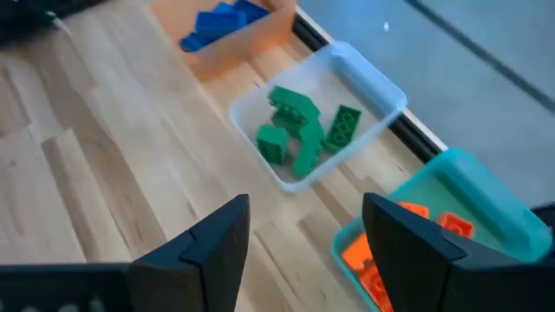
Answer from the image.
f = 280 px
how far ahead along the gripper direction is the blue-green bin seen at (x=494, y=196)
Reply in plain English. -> The remaining forward travel before the fingers are even with the blue-green bin seen at (x=494, y=196) is 17.3 cm.
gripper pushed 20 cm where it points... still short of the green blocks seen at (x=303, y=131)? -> yes
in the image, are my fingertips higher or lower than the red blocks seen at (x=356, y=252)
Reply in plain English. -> In the image, the fingertips appear higher than the red blocks seen at (x=356, y=252).
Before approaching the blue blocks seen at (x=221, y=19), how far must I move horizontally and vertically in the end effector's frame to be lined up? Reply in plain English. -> Aligning the claw with the blue blocks seen at (x=221, y=19) in the gripper's own frame takes 9.9 cm left and 10.0 cm up.
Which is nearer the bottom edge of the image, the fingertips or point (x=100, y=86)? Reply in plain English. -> The fingertips are nearer the bottom of the image than point (x=100, y=86).
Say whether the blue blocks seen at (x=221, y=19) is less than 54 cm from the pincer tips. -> yes
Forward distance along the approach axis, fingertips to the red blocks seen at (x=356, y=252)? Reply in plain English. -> The approach-axis offset between the TCP and the red blocks seen at (x=356, y=252) is 14.5 cm.
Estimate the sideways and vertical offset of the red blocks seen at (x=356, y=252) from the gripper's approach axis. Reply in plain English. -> Aligning the claw with the red blocks seen at (x=356, y=252) in the end effector's frame takes 6.8 cm right and 14.3 cm down.
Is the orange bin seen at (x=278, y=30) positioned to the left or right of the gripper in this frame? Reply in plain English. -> Measured against the claw, the orange bin seen at (x=278, y=30) lies left.
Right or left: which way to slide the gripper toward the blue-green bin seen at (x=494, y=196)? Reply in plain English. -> With respect to the fingers, the blue-green bin seen at (x=494, y=196) is located on the right.
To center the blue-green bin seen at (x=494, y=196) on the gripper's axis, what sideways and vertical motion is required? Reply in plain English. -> The in-plane displacement from the gripper axis to the blue-green bin seen at (x=494, y=196) amounts to 22.1 cm right and 9.1 cm down.
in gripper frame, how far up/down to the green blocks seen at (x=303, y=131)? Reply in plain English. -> The TCP, moving up or down in the gripper's own frame to center on the green blocks seen at (x=303, y=131), needs to go 3.6 cm down.
